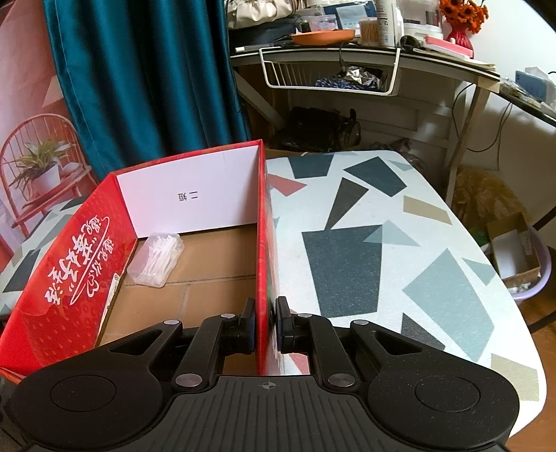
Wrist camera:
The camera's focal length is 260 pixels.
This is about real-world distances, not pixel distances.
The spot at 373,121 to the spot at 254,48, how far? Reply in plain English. The direct distance between the spot at 373,121 and the spot at 254,48 works out to 61.9 centimeters.
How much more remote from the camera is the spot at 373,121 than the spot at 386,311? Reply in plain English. From the viewpoint, the spot at 373,121 is farther than the spot at 386,311 by approximately 69.0 centimeters.
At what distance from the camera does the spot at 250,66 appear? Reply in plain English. The scene depth at the spot at 250,66 is 68.0 centimeters.
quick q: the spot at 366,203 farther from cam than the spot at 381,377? Yep.
